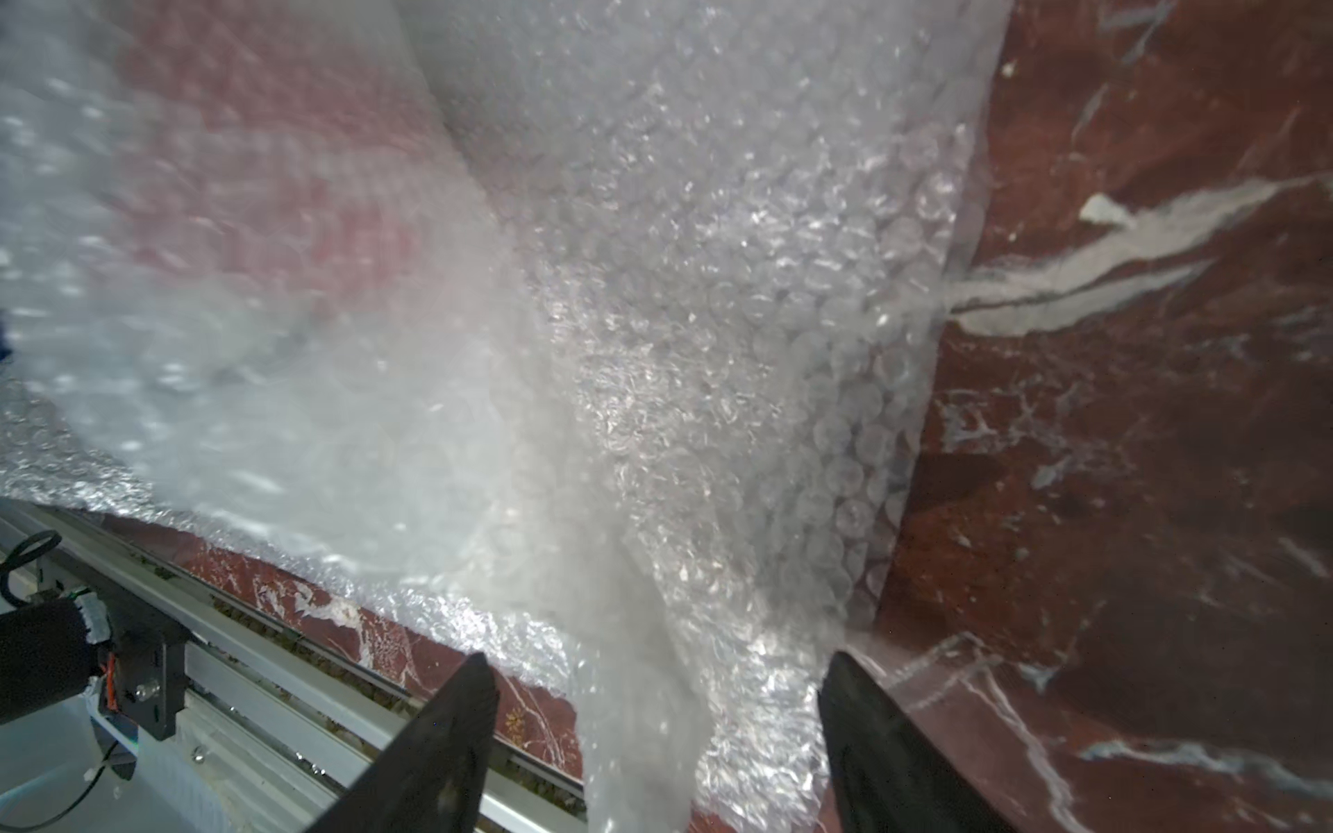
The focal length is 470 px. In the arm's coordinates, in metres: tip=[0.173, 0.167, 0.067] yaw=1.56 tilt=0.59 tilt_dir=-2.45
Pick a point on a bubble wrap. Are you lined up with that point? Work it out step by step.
Bubble wrap: pixel (608, 377)
Going straight down, the gripper lands at: (726, 582)
Error right in the picture ≈ -0.039 m
Error up in the picture ≈ 0.060 m
Picture right, in the arm's axes = (cos(yaw), sin(yaw)) = (cos(1.56), sin(1.56)) = (0.011, 1.000)
Picture up, in the arm's axes = (-sin(yaw), cos(yaw)) = (-1.000, 0.011)
Move = error right · picture right + error up · picture up = -0.039 · (0.011, 1.000) + 0.060 · (-1.000, 0.011) = (-0.060, -0.038) m
New position = tip + move = (0.173, 0.167) + (-0.060, -0.038) = (0.113, 0.129) m
Distance to move = √((-0.060)² + (-0.038)²) = 0.071 m
Lined up (within 0.02 m)? 0.071 ≥ 0.02, so no
